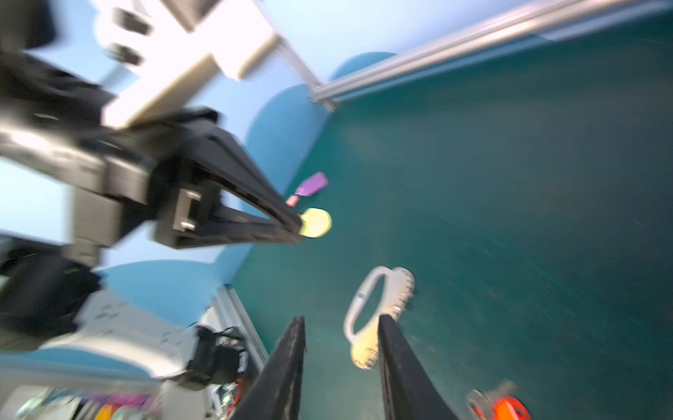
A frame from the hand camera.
Operator: What's the length of the vector from the point at (590, 125) to the point at (437, 259), in cm?
Robot: Approximately 26.1 cm.
Operator: Tell me whether the point at (509, 261) is closer to the camera than the point at (345, 396). Answer yes or no.
Robot: yes
Operator: Who's farther from the camera here, the point at (430, 258) or the point at (489, 258)?
Robot: That's the point at (430, 258).
Operator: Quick one: depth of the point at (437, 259), in cm?
Robot: It's about 35.7 cm away.
Operator: I'm wondering how far the point at (430, 258) is from the point at (466, 164). Give it in cm.
Robot: That's roughly 16.6 cm.
Operator: How much distance separates the camera from the point at (466, 164), in cm?
Robot: Maybe 40.8 cm.
Operator: how far is the point at (489, 258) from the point at (509, 261) in real life
Give it in cm.
Robot: I'd say 2.2 cm.
Operator: Camera-to-point at (590, 125) range, in cm?
Robot: Estimated at 31.5 cm.
